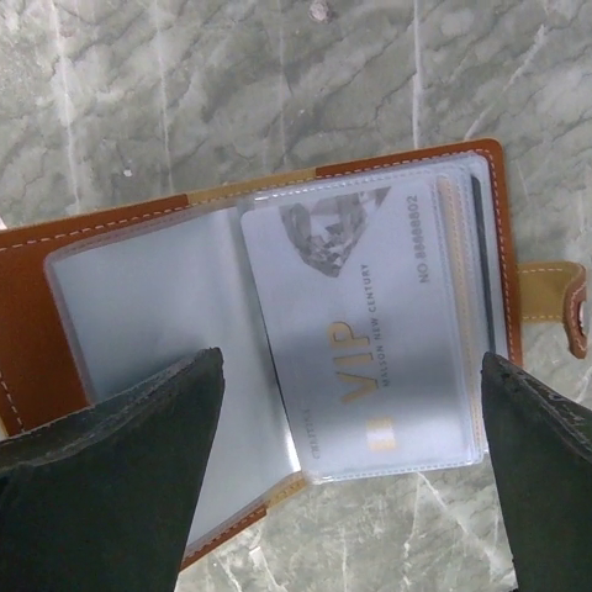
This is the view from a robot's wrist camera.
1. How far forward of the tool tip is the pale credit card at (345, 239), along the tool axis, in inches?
1.1
